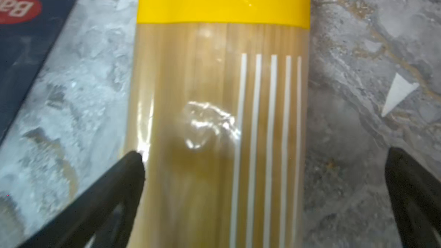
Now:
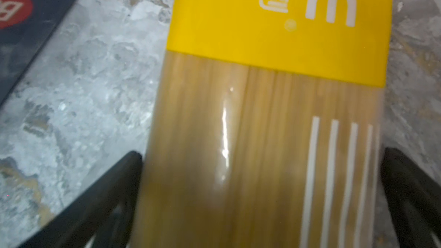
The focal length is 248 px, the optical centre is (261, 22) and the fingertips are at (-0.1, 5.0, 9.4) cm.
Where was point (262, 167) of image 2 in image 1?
[210, 98]
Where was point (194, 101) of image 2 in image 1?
[158, 57]
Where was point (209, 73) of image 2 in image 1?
[166, 34]
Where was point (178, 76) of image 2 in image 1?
[146, 42]
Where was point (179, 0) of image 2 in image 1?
out of view
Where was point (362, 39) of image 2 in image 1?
out of view
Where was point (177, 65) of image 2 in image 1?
[145, 33]
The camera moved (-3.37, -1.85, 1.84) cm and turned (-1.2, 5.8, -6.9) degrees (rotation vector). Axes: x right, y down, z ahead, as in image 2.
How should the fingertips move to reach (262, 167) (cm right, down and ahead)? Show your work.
In image 1: (210, 98)
Lens distortion: small
With the camera's turn undone = (210, 98) rotated by (1.2, -5.8, 6.9) degrees = (175, 86)
Shift in x = 175 - 262 = -87 px
Pixels from centre = 175 - 261 = -86 px
Depth = (focal length * move right - pixels from centre * move ahead) / shift = (248 * (-3.37) - (-86) * 1.84) / (-87) = (-835.76 - (-158.24)) / (-87) = -677.52 / (-87) = 7.8 cm
Right of the camera ≈ 0.0 cm
Down from the camera ≈ 4.3 cm
From the fingertips = (right, down, depth) - fingertips = (0.0, 4.3, 7.8) - (-0.1, 5.0, 9.4) = (0.1, -0.7, -1.6) cm
Is that point where the fingertips would close? maybe
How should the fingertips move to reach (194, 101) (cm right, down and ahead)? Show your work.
In image 1: (158, 57)
Lens distortion: small
With the camera's turn undone = (158, 57) rotated by (1.2, -5.8, 6.9) degrees = (124, 39)
Shift in x = 124 - 194 = -70 px
Pixels from centre = 124 - 261 = -137 px
Depth = (focal length * move right - pixels from centre * move ahead) / shift = (248 * (-3.37) - (-137) * 1.84) / (-70) = (-835.76 - (-252.08)) / (-70) = -583.68 / (-70) = 8.3 cm
Right of the camera ≈ -2.3 cm
Down from the camera ≈ 2.5 cm
From the fingertips = (right, down, depth) - fingertips = (-2.3, 2.5, 8.3) - (-0.1, 5.0, 9.4) = (-2.2, -2.5, -1.1) cm
Is that point where the fingertips would close? no
